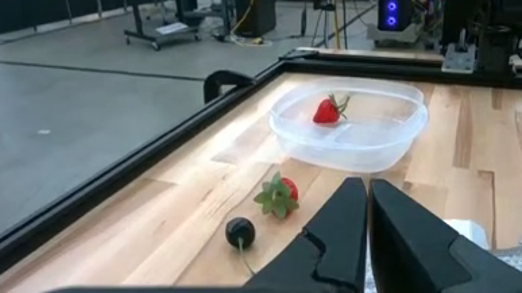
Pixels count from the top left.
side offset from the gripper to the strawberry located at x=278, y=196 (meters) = left: 0.054
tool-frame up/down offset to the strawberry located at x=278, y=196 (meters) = down: 0.145
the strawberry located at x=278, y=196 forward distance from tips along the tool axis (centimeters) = 25.3
